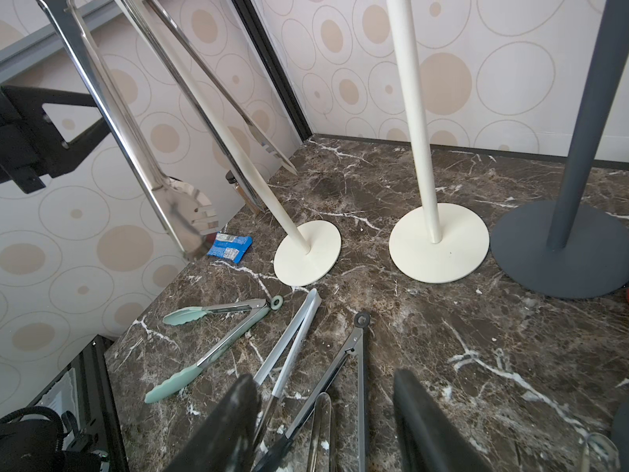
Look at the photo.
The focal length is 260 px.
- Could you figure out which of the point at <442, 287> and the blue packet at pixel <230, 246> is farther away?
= blue packet at pixel <230, 246>
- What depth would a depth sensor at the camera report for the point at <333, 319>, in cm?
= 39.5
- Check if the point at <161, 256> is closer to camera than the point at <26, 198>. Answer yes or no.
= no
